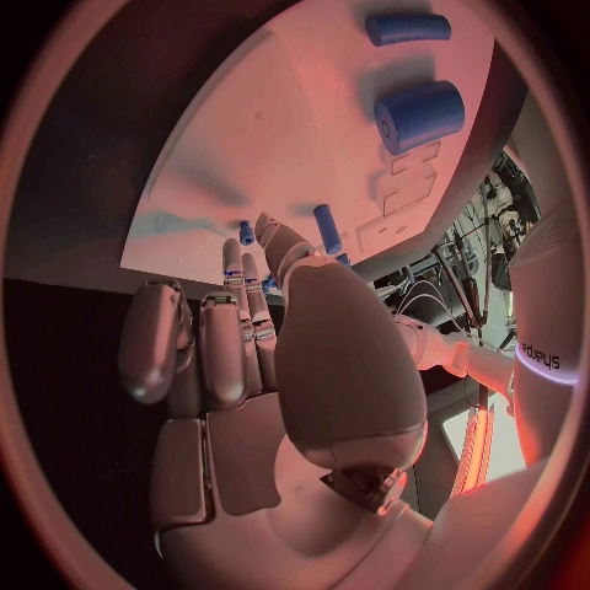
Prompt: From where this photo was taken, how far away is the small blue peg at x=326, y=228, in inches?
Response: About 5.9 inches from the camera.

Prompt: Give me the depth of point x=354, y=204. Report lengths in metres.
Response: 0.177 metres, roughly.

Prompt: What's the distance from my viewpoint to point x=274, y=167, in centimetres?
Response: The camera is 11.3 centimetres from point x=274, y=167.

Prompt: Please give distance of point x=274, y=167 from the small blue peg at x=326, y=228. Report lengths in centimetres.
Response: Roughly 6.5 centimetres in a straight line.

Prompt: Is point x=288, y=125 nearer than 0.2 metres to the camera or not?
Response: yep

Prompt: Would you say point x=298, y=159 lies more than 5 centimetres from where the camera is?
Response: yep

